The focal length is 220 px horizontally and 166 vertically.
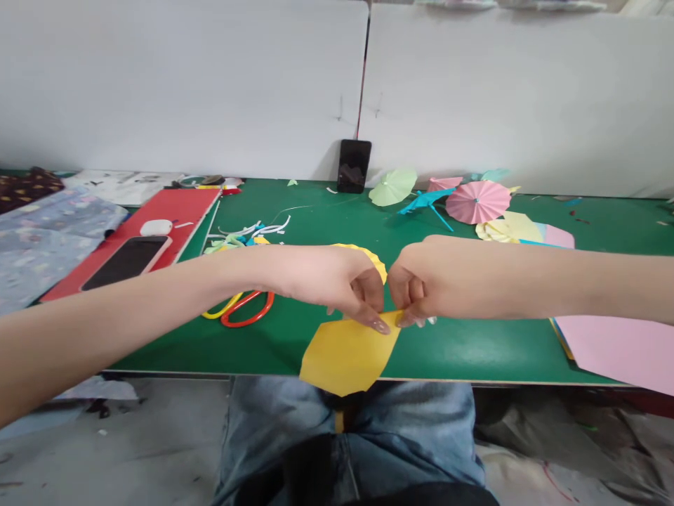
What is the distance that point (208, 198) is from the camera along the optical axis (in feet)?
1.82

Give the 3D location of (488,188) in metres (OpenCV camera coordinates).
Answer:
(0.341, -0.191, 0.486)

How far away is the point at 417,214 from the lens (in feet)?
1.82

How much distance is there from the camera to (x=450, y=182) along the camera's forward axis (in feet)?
1.70

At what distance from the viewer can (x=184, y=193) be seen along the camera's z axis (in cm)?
57.7

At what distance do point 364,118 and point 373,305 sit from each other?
53.9cm

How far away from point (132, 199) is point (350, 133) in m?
0.57

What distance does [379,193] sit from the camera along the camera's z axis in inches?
21.58

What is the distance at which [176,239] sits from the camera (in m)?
0.43

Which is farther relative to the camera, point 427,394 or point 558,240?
point 558,240

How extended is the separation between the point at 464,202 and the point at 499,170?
5.15 inches

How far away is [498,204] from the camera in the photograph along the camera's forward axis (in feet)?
1.57

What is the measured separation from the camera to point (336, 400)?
0.42m

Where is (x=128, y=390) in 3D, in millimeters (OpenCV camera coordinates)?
(-651, 570, 718)

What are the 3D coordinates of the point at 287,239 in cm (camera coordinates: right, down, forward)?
(-10.3, -3.7, 46.9)

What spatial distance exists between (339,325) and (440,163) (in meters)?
0.64

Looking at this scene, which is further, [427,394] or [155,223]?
[155,223]

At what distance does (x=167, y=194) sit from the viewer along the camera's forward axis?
0.57 metres

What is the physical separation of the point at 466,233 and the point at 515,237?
0.10 meters

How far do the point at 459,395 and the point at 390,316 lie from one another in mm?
365
